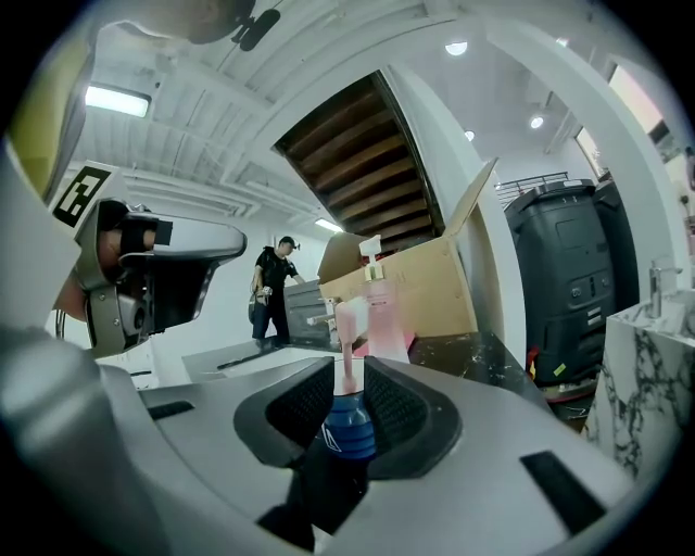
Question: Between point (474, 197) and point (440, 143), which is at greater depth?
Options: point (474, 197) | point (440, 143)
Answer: point (440, 143)

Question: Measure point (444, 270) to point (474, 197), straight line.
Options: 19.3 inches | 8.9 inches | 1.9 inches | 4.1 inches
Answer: 8.9 inches

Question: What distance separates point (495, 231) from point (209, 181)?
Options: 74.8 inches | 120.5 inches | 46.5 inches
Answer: 120.5 inches

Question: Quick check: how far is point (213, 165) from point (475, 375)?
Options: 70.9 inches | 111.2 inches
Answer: 111.2 inches

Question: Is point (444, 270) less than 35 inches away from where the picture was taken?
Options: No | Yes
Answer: Yes

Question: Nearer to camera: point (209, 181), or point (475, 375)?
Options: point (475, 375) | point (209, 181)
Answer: point (475, 375)

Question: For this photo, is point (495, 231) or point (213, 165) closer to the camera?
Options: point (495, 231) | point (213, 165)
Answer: point (495, 231)

